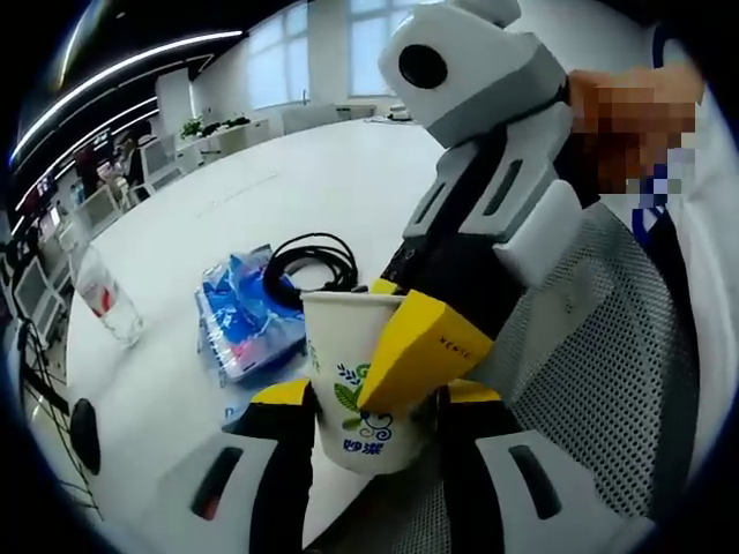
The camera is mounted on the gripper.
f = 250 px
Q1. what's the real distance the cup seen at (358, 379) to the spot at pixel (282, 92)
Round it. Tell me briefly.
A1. Just about 4.10 m.

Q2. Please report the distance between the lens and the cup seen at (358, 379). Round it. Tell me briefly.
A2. 0.08 m or so.

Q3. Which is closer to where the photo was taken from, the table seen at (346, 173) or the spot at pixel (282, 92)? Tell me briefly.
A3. The table seen at (346, 173) is nearer the lens.

